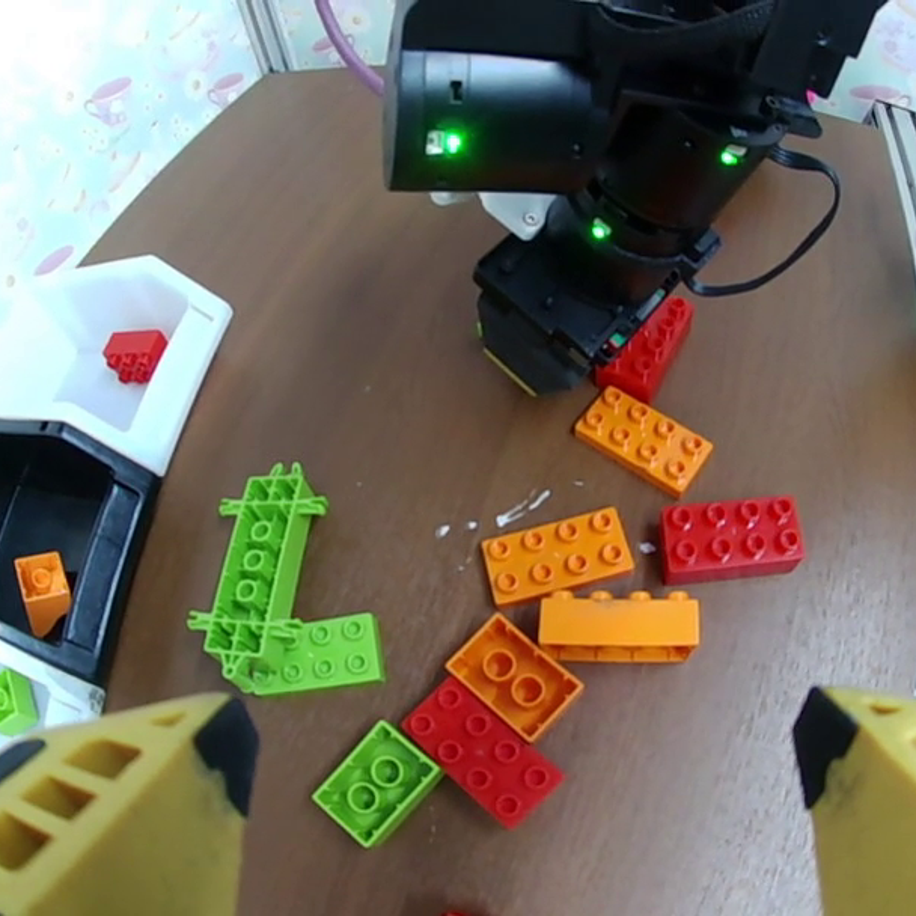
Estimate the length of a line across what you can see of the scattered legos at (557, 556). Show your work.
Actual size: about 6.4 cm
Opposite edges: (487, 575), (625, 539)
Size in pixels = sqrt((625 - 487)^2 + (575 - 539)^2) = 143 px
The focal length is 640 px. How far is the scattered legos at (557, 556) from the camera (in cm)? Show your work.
Distance = focal length * actual size / size in pixels = 640 * 6.4 / 143 = 28.6 cm
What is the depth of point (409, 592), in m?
0.29
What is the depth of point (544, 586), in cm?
27.3
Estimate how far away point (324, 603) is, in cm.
28.8
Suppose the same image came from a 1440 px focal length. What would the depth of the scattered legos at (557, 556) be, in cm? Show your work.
Distance = focal length * actual size / size in pixels = 1440 * 6.4 / 143 = 64.4 cm
